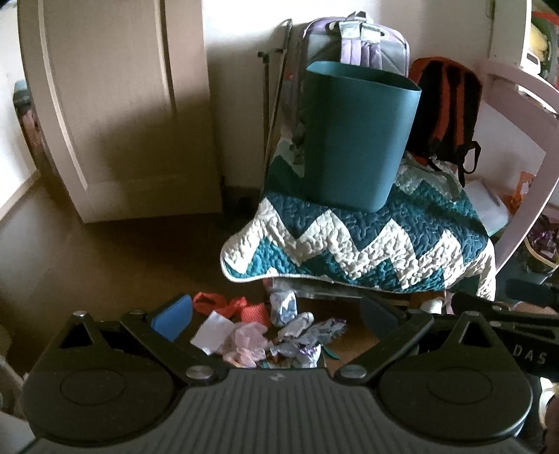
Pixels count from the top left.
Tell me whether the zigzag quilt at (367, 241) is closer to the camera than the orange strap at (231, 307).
yes

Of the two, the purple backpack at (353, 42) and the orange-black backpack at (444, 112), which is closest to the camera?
the purple backpack

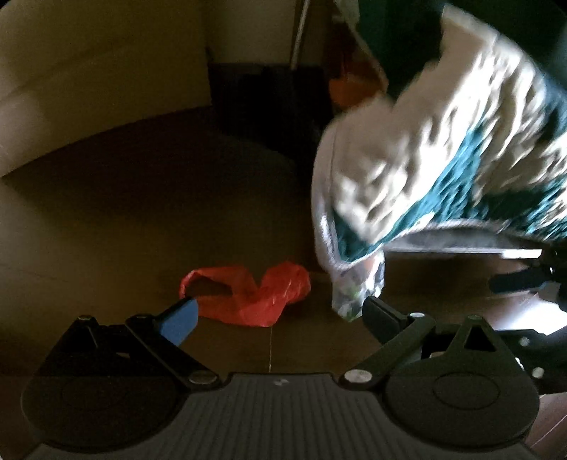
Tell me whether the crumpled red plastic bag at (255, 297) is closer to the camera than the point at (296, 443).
no

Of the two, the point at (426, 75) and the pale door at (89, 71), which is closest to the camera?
the point at (426, 75)

